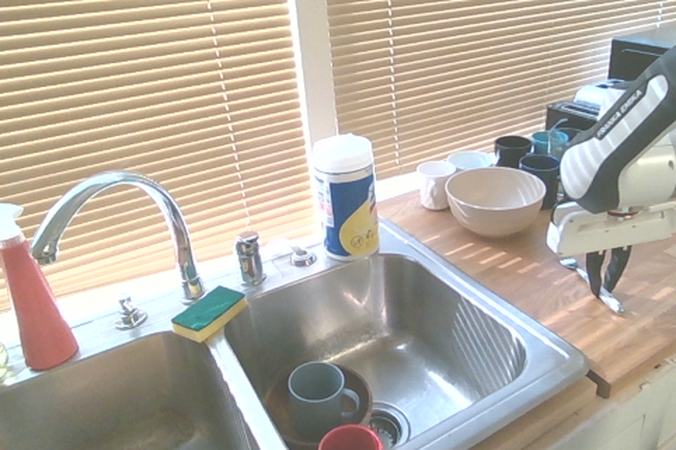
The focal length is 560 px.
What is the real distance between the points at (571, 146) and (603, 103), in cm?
11.1
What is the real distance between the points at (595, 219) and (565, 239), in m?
0.05
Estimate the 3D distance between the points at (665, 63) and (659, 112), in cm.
4.7
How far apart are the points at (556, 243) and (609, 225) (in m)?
0.08
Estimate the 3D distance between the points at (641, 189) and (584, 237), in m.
0.18
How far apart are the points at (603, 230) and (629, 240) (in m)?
0.05
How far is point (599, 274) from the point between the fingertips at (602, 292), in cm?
5.2
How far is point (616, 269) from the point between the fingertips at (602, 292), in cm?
5.2
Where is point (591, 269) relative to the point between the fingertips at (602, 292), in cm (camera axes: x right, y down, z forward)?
-3.1, -4.2, -3.3
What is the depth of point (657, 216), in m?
0.83
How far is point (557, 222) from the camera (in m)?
0.80
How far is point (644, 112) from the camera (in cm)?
55.9
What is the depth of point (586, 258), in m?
0.86
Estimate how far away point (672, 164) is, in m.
0.65
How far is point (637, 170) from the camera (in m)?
0.64
